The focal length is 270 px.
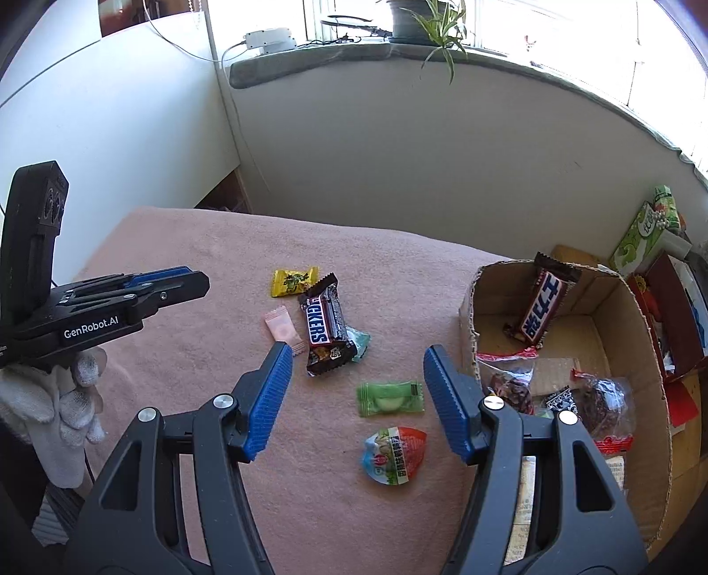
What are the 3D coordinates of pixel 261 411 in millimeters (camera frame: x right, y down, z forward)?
(-28, 40, 71)

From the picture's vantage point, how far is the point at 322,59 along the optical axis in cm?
44.7

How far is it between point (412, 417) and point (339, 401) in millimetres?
55

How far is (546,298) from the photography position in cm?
16.6

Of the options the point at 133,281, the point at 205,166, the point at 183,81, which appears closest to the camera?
the point at 133,281

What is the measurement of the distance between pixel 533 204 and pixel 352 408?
65.4cm

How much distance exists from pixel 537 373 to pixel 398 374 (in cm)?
11.6

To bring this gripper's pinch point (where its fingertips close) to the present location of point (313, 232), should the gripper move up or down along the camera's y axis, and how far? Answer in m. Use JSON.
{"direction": "up", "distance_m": 0.090}

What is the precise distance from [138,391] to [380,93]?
64.3cm

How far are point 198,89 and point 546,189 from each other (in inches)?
35.62

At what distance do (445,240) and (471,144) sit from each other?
29.5 centimetres

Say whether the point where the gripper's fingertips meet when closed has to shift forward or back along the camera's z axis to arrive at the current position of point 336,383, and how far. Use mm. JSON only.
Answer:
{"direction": "forward", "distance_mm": 66}

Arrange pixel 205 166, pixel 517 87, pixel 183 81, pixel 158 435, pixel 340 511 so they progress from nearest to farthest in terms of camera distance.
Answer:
1. pixel 158 435
2. pixel 340 511
3. pixel 517 87
4. pixel 183 81
5. pixel 205 166

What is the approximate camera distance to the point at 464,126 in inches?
19.14

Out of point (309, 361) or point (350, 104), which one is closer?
point (309, 361)

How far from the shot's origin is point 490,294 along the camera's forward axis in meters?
0.20

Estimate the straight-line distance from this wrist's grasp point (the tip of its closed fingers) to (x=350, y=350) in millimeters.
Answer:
65

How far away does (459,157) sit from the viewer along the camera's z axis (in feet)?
1.79

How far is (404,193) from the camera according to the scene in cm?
66.8

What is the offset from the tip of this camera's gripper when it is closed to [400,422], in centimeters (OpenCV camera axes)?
(3.0, 6.5, 4.3)

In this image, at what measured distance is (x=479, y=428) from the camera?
0.06 m

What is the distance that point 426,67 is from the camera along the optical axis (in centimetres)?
41.1

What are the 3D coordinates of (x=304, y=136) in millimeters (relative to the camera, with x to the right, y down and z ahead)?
(-129, -358, 610)

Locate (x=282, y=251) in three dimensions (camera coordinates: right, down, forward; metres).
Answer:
(-0.080, -0.031, 0.290)

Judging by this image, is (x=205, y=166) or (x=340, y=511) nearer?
(x=340, y=511)

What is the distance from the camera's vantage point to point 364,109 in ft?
1.71

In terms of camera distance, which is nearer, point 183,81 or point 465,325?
point 465,325
